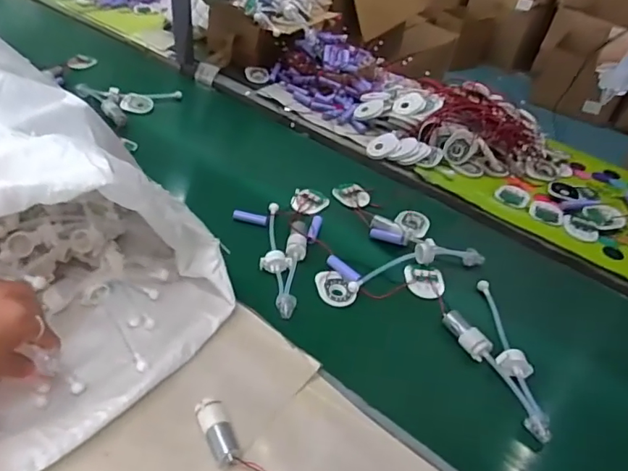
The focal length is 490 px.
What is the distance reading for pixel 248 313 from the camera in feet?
1.865

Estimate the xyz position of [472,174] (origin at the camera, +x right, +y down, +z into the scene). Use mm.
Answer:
(276, -106, 880)

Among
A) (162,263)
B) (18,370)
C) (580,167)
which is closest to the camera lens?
(18,370)

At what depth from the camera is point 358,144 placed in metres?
0.930

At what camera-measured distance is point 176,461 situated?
45.1cm

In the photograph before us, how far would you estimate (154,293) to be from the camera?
0.579 m

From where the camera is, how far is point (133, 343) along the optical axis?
53.0cm

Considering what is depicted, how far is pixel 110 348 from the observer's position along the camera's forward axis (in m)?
0.521

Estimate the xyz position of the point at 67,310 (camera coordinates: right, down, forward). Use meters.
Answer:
(-0.284, 0.086, 0.548)

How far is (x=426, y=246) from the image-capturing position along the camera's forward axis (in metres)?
0.684

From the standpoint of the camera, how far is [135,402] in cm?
46.6

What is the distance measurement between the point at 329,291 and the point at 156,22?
102.9 cm

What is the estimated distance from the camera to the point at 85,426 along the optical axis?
43.2cm

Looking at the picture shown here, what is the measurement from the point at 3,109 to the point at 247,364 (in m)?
0.363

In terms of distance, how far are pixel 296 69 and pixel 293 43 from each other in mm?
75

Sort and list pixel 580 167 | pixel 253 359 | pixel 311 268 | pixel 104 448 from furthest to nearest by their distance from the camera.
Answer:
pixel 580 167, pixel 311 268, pixel 253 359, pixel 104 448

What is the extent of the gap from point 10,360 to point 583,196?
0.872m

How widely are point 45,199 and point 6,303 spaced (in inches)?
3.49

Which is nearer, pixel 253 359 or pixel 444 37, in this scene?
pixel 253 359

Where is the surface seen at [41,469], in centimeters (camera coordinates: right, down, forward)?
(-23.5, 20.2, 41.0)

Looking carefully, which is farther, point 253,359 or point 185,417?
point 253,359

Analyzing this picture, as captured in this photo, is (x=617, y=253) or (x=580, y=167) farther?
(x=580, y=167)

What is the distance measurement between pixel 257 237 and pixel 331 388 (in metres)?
0.255
